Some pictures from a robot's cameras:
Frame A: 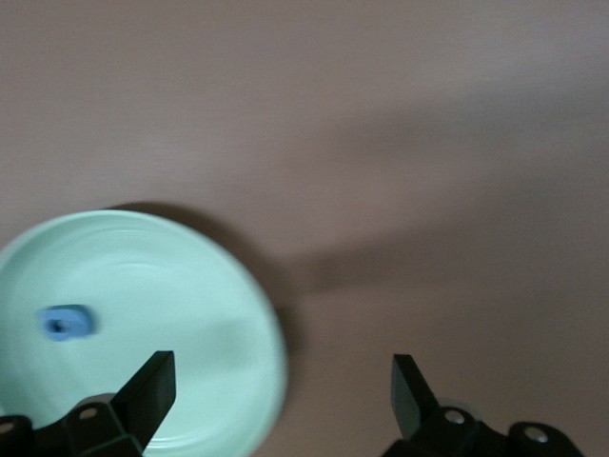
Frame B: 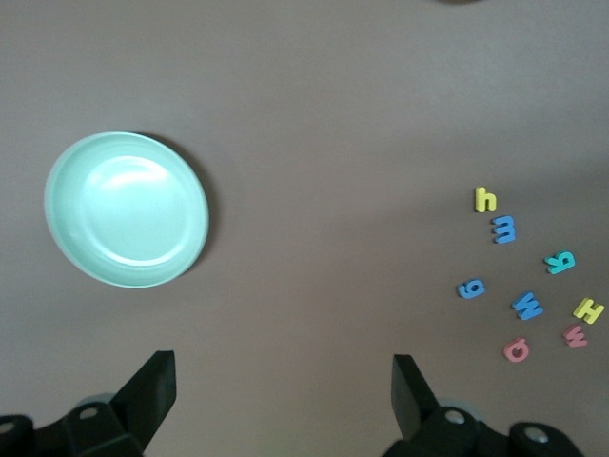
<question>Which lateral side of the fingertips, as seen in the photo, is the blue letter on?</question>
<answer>right</answer>
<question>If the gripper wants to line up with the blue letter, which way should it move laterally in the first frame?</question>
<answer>left</answer>
